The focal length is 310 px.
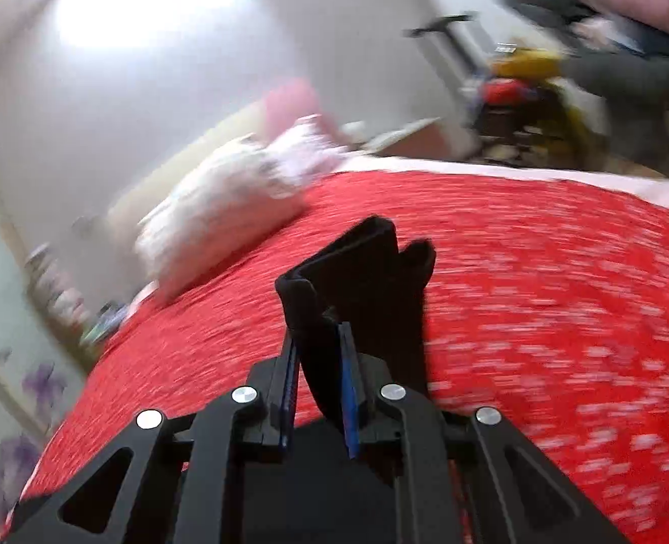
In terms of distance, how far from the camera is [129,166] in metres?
1.496

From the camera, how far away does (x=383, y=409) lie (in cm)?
7.6

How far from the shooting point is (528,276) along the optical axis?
0.279 metres

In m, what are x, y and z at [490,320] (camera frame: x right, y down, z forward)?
(0.149, 0.048, 0.270)

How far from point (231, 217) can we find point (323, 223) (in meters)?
0.357

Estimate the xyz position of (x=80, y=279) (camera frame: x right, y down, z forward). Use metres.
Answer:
(-1.714, 0.080, 1.601)

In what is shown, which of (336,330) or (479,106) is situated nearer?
(336,330)

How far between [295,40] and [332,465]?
1998 millimetres

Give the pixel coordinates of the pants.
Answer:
(368, 269)

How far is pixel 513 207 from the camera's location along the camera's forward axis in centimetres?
38.7

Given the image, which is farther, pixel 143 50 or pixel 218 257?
pixel 143 50

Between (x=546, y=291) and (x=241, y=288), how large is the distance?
26.54 inches

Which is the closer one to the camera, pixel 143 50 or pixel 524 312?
pixel 524 312

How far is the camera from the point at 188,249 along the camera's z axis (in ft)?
3.307

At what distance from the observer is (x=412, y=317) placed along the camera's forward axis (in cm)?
14.5

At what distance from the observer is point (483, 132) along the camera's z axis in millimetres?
1210

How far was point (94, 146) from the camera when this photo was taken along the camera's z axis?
1395 millimetres

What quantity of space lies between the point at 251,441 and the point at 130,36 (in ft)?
7.466
